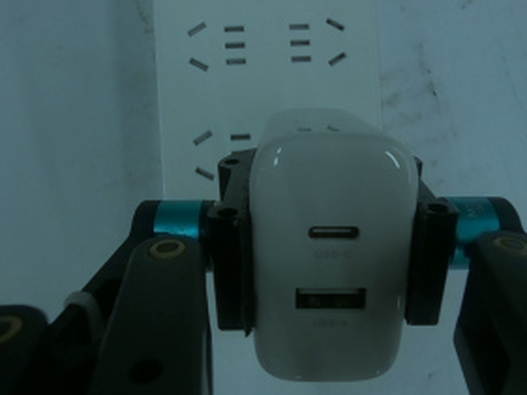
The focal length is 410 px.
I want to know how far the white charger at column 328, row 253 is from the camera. about 8.7 cm
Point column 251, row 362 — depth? about 18.5 cm
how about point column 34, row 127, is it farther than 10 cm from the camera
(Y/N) Y
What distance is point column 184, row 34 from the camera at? about 16.0 cm
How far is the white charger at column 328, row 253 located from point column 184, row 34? about 11.3 cm
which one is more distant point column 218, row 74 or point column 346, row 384 point column 346, row 384
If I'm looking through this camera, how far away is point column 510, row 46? about 19.2 cm
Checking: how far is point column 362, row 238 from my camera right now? about 8.6 cm
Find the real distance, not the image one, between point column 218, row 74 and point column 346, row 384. about 14.8 cm
